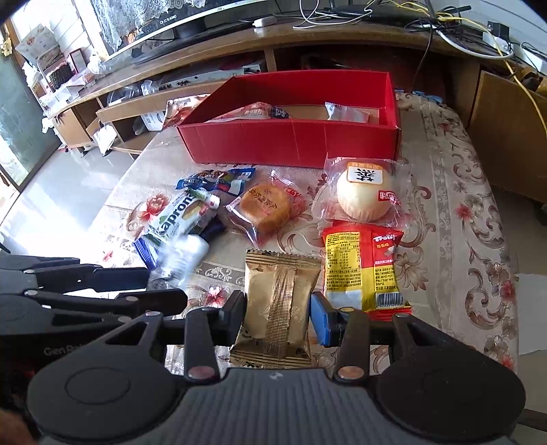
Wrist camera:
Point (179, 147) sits 0.403 metres from the camera.
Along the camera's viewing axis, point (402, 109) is 0.350 metres out.
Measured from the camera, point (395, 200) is 0.211 metres away.
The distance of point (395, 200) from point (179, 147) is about 0.357 metres.
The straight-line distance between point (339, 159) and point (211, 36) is 0.580 metres.
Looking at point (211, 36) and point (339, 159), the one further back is point (211, 36).
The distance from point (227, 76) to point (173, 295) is 0.511 metres.
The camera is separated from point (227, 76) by 0.477 metres.
